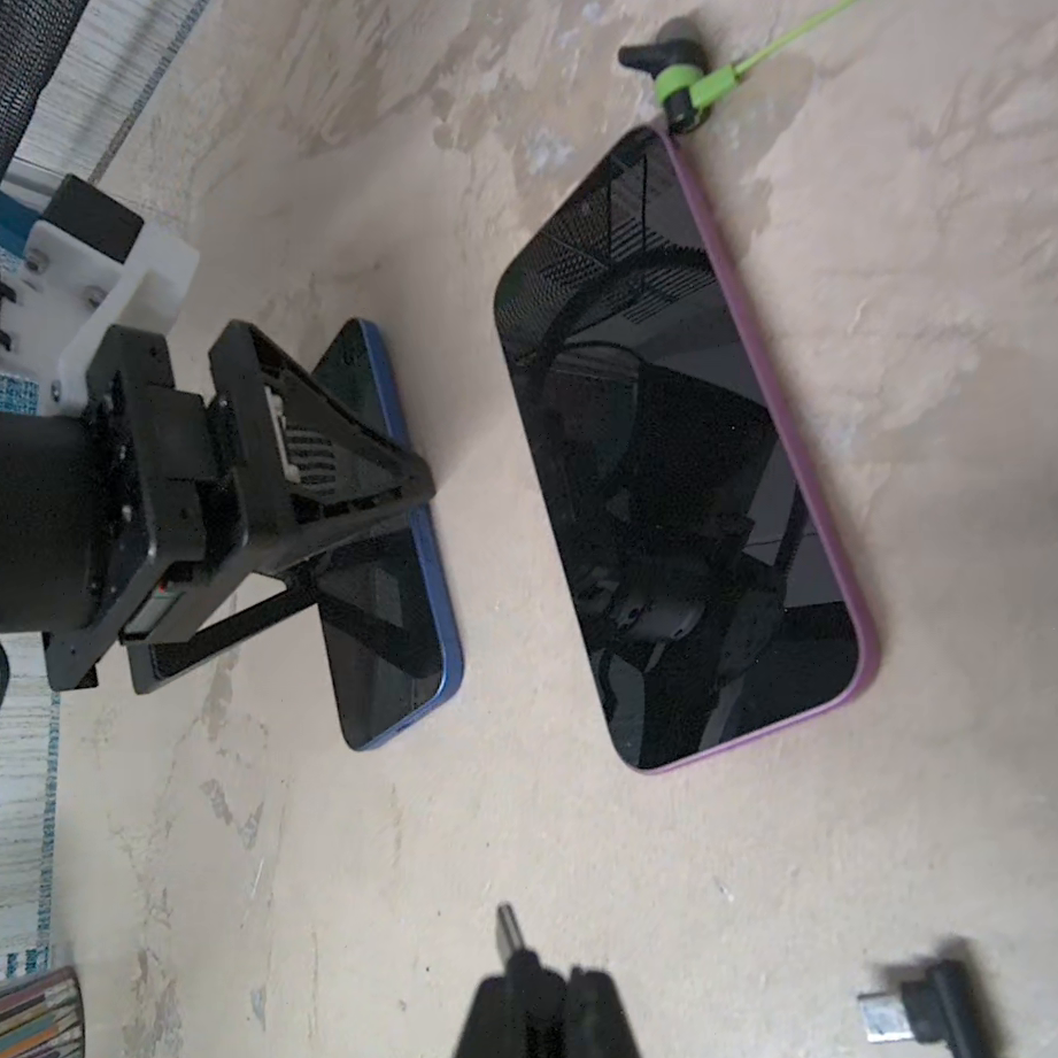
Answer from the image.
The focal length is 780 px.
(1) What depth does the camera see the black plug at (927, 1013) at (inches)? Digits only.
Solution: 5.7
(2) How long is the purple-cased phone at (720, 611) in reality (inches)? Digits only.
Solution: 5.9
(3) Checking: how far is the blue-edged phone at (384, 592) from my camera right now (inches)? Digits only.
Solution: 11.3
